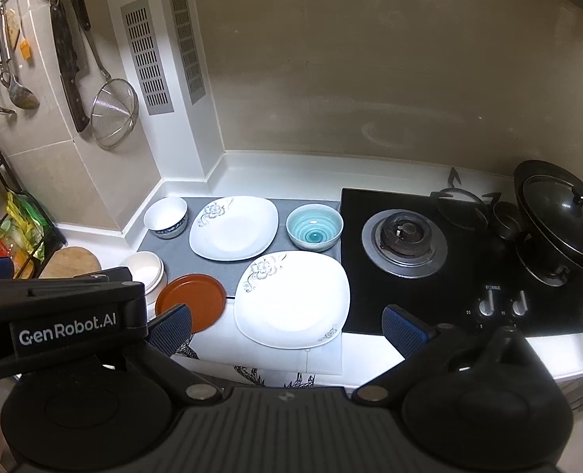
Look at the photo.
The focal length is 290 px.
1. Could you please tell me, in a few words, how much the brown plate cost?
Sorry, the photo can't show that.
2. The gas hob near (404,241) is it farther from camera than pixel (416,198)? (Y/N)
N.
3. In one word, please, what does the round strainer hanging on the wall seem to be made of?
Metal
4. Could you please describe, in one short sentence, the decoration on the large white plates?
They have a grey floral design near the rim.
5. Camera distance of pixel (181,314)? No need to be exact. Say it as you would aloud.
One hundred thirty-four millimetres.
